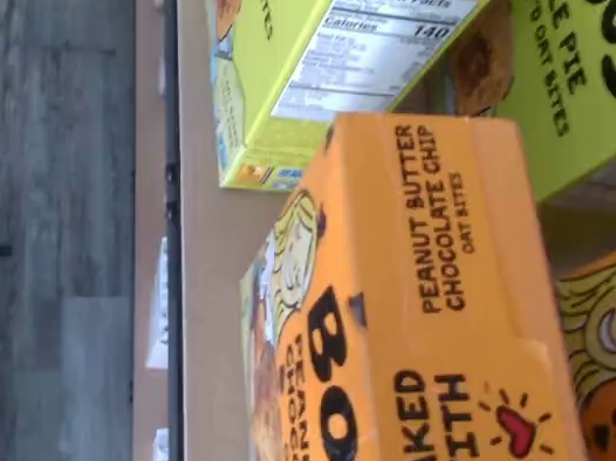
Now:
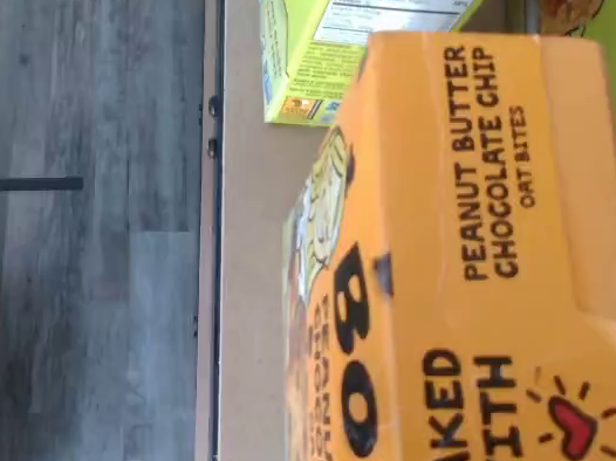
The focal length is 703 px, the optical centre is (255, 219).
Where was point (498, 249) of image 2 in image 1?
[448, 287]
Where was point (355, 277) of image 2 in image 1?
[331, 315]
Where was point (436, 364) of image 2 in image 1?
[404, 383]
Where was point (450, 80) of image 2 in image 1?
[401, 151]
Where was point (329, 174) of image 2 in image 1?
[296, 230]
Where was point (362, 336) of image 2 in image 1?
[339, 364]
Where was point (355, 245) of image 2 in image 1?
[330, 287]
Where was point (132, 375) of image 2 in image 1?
[65, 445]
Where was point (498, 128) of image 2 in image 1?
[441, 190]
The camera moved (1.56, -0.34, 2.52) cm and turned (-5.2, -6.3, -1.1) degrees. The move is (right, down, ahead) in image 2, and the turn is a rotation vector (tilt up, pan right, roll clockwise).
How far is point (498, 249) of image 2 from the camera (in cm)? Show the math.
Same point in image 1: (448, 287)
Lens distortion: small
With the camera's turn undone = (448, 287) rotated by (5.2, 6.3, 1.1) degrees = (532, 229)
Parallax in x = 532 − 498 = 34 px
Pixels from centre = 532 − 255 = 277 px
Depth = (focal length × move right − pixels from centre × move ahead) / parallax = (703 × 1.56 − 277 × 2.52) / 34 = (1096.68 − 698.04) / 34 = 398.64 / 34 = 11.7 cm
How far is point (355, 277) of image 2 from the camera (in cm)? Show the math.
Same point in image 1: (331, 315)
Lens distortion: small
With the camera's turn undone = (331, 315) rotated by (5.2, 6.3, 1.1) degrees = (408, 254)
Parallax in x = 408 − 355 = 53 px
Pixels from centre = 408 − 255 = 153 px
Depth = (focal length × move right − pixels from centre × move ahead) / parallax = (703 × 1.56 − 153 × 2.52) / 53 = (1096.68 − 385.56) / 53 = 711.12 / 53 = 13.4 cm
